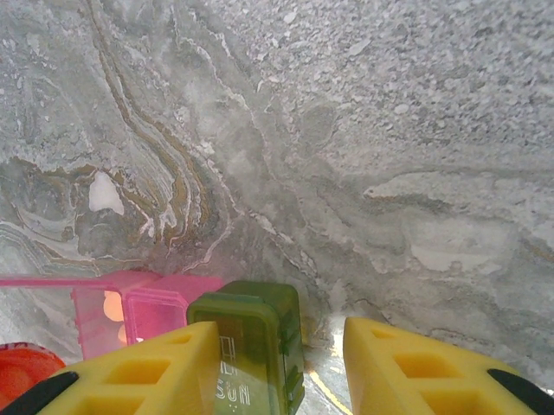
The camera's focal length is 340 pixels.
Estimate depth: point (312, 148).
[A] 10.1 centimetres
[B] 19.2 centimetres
[A]
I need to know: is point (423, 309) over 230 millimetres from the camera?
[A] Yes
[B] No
[B]
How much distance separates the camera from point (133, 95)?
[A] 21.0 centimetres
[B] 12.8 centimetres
[B]
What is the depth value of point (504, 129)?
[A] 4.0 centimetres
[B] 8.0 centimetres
[B]
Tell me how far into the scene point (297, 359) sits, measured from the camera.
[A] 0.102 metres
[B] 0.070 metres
[A]
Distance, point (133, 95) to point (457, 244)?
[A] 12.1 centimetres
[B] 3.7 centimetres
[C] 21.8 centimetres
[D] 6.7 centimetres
[A]
